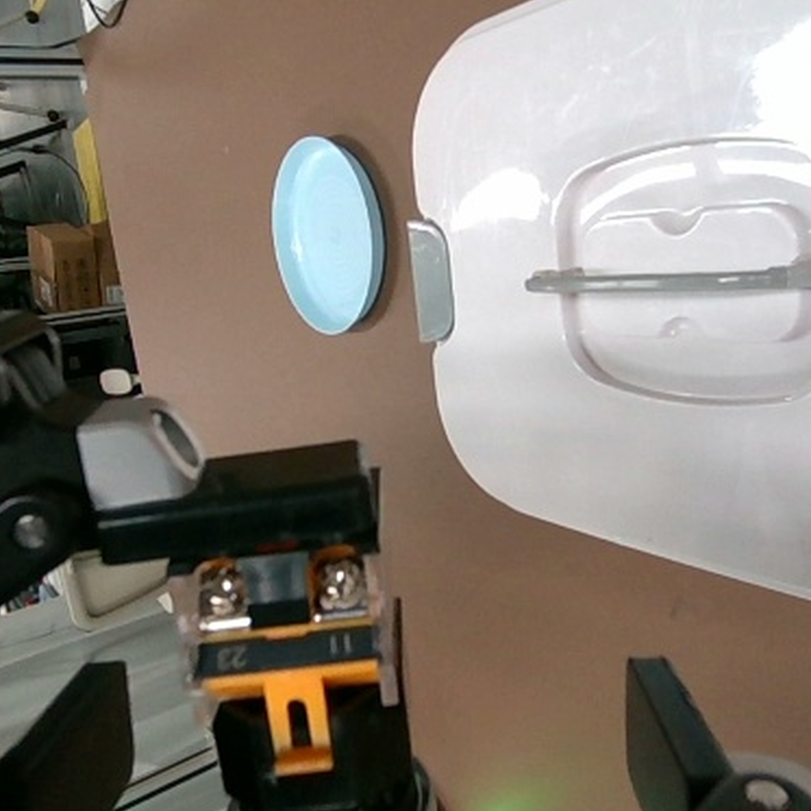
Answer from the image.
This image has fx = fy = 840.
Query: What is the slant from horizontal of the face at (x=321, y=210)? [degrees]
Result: 1 degree
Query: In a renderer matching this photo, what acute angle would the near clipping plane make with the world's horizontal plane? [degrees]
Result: 57 degrees
